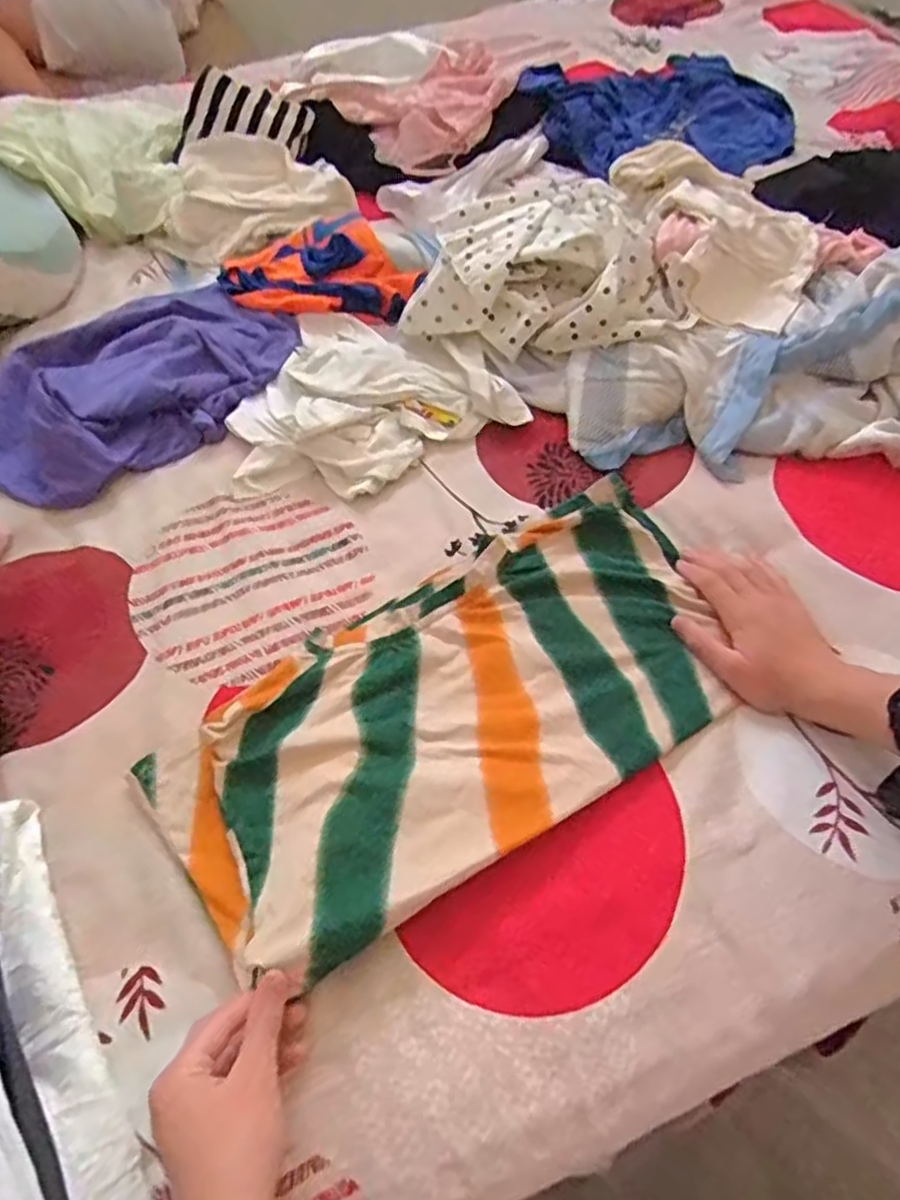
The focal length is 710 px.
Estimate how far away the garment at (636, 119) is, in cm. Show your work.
Opposite edges: (542, 119), (794, 116)
True span ≈ 40.8 cm
Span in the image = sqrt((794 - 542)^2 + (119 - 116)^2) = 252 px
Depth = focal length * true span / span in the image = 710 * 40.8 / 252 = 115.0 cm
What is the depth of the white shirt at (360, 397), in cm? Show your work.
Opposite edges: (239, 404), (531, 420)
True span ≈ 32.8 cm
Span in the image = sqrt((531 - 239)^2 + (420 - 404)^2) = 292 px
Depth = focal length * true span / span in the image = 710 * 32.8 / 292 = 79.8 cm
